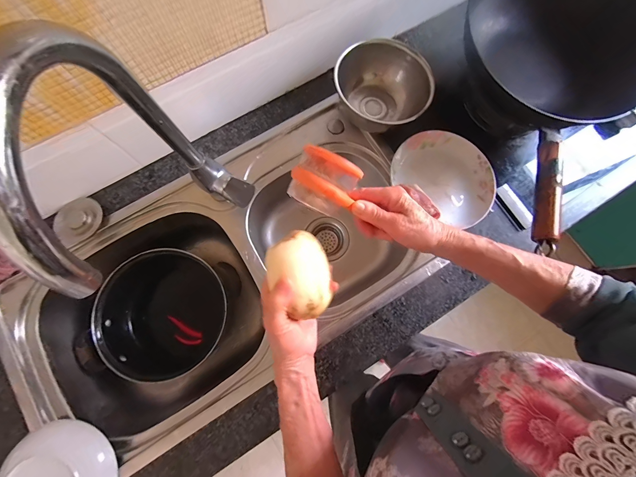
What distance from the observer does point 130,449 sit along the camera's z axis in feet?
1.472

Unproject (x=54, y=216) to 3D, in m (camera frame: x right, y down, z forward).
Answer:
(-0.482, -0.041, 0.505)

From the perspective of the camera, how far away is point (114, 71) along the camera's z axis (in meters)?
0.228

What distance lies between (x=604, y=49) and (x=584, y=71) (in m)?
0.036

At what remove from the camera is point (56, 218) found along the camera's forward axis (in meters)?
0.489

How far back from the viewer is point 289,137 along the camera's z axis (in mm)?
568

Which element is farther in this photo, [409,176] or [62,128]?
[409,176]

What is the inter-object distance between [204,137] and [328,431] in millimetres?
547

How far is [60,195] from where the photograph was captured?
1.628ft

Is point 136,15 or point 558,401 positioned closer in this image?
point 558,401

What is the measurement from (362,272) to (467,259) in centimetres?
31.8

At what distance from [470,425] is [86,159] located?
0.655 m

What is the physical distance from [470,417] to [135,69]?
554 mm

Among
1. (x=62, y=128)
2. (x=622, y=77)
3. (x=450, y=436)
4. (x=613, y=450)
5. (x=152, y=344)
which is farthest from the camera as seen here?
(x=152, y=344)

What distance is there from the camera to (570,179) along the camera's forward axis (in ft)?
7.126

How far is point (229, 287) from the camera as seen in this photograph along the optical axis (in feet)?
2.168

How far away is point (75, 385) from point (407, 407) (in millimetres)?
575

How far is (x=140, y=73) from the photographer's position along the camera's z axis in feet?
1.269

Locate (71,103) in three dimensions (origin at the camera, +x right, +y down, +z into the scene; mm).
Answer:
(-329, -181, 370)

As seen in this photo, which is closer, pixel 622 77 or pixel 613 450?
pixel 613 450

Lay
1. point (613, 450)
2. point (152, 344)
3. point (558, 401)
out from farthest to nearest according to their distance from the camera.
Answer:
point (152, 344) > point (558, 401) > point (613, 450)

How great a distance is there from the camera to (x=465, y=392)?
24.3cm

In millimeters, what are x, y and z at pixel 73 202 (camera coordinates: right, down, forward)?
(-439, -65, 497)
